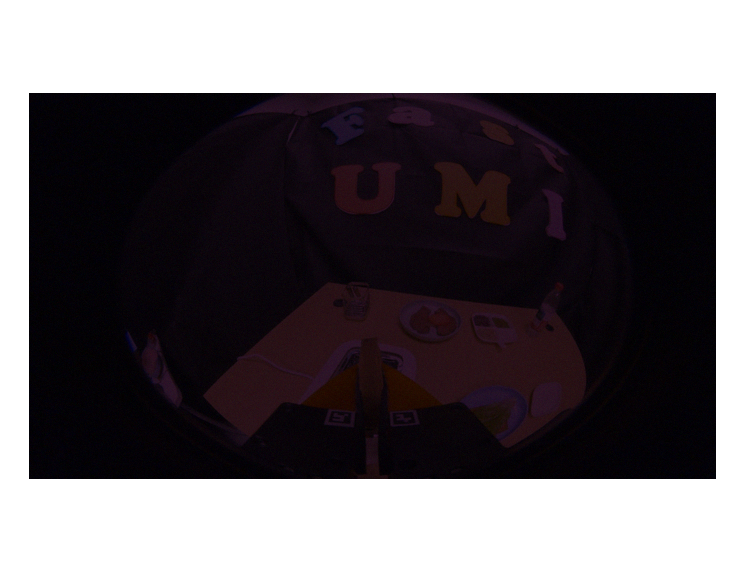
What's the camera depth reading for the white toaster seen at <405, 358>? approx. 8.9 inches
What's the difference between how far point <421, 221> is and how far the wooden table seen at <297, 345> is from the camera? approx. 9.7 inches
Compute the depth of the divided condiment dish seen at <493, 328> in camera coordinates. approx. 18.6 inches
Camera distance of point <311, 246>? approx. 33.1 inches
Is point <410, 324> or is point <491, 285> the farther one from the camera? point <491, 285>
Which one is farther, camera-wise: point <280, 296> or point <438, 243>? point <280, 296>
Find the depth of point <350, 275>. approx. 34.6 inches
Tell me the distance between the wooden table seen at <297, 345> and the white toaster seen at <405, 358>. approx. 13.9 inches
